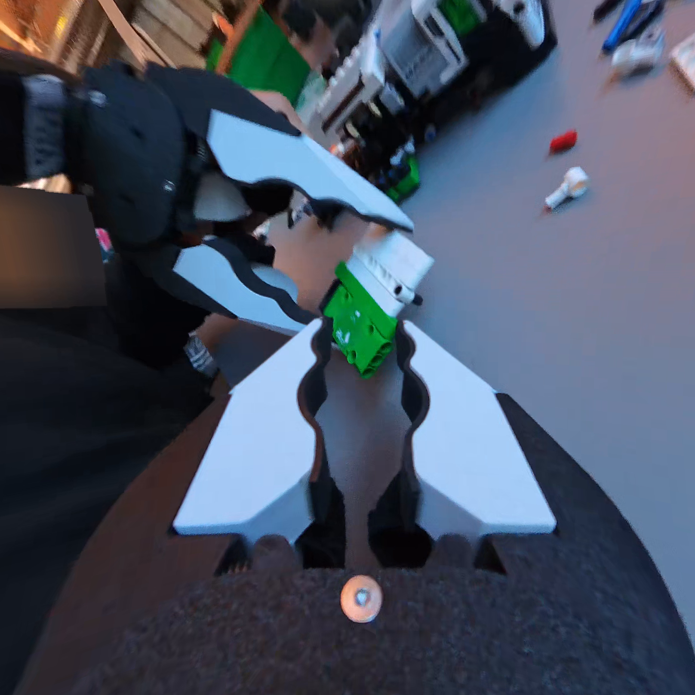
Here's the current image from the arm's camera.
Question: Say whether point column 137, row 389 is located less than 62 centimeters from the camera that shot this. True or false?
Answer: true

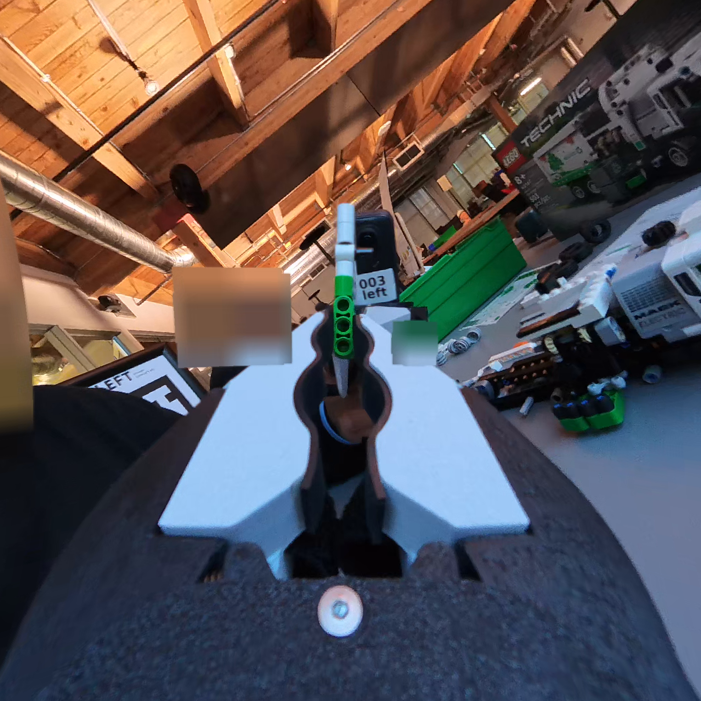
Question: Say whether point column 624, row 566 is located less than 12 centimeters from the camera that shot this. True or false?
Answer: true

